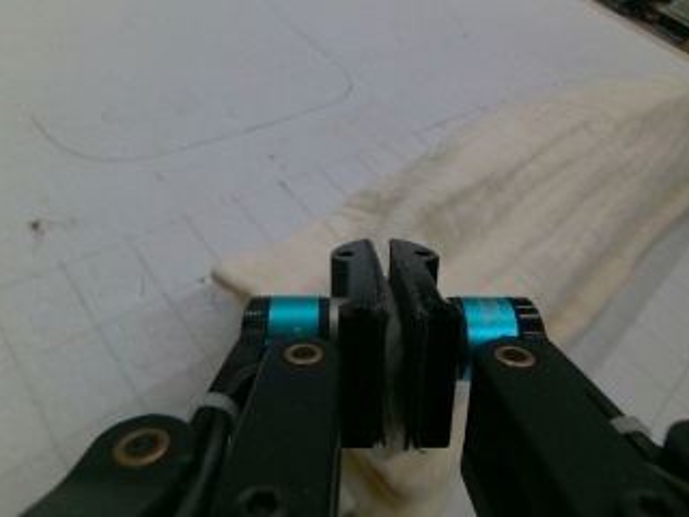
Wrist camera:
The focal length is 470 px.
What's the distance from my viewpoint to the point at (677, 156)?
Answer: Roughly 229 mm.
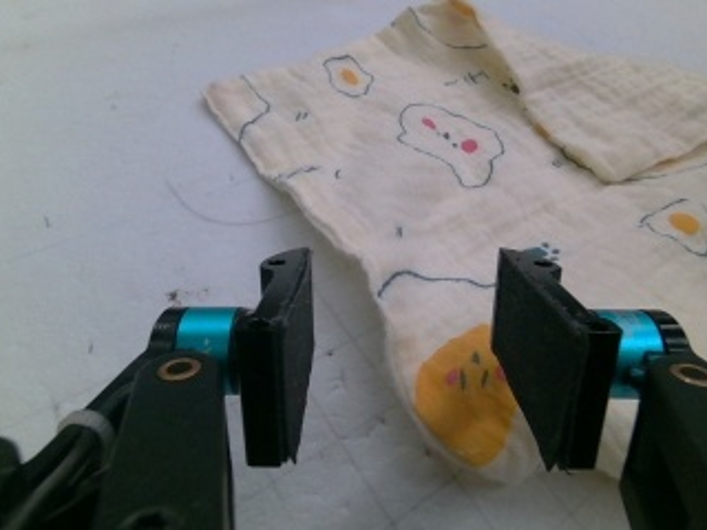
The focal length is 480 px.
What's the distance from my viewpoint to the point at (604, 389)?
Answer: Roughly 72 mm.
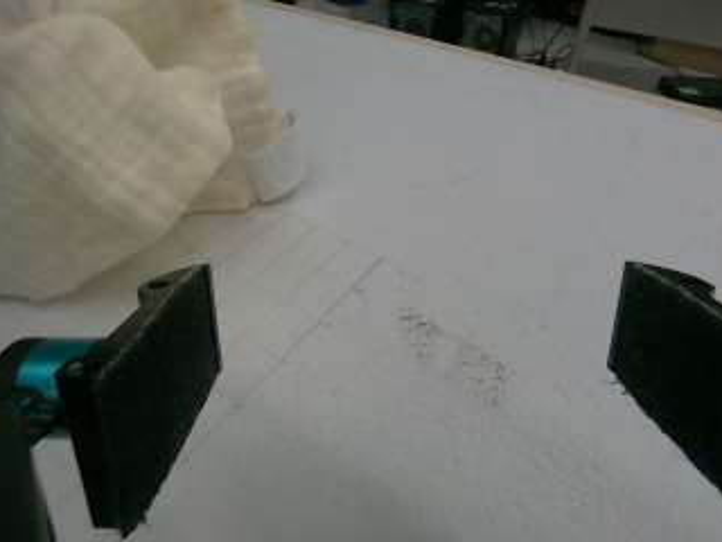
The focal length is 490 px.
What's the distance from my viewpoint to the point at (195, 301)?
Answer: Roughly 92 mm.
